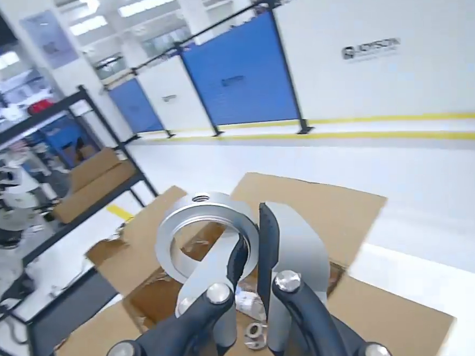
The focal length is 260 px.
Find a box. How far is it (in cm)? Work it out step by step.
Location: (99, 174)
Edges: (76, 167), (100, 199)
Span in pixels = sqrt((100 - 76)^2 + (199 - 167)^2) = 40 px
Physical span ≈ 13.2 cm
Distance from the camera = focal length * physical span / span in pixels = 260 * 13.2 / 40 = 85.8 cm
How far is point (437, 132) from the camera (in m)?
1.776
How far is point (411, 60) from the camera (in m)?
1.733
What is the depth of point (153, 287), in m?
0.446
